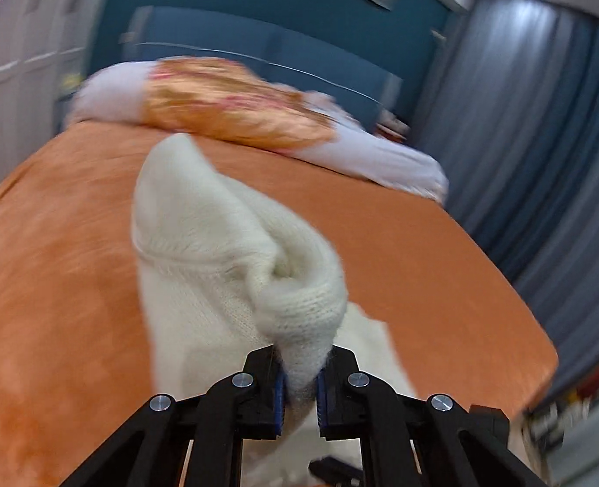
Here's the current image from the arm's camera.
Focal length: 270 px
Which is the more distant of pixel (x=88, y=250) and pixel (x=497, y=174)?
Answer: Pixel (x=497, y=174)
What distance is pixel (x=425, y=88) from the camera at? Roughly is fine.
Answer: 1739 mm
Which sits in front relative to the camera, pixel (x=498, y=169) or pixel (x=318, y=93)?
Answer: Pixel (x=498, y=169)
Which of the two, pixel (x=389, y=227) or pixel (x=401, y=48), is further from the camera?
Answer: Pixel (x=401, y=48)
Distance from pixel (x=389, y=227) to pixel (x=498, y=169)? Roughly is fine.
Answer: 968 mm
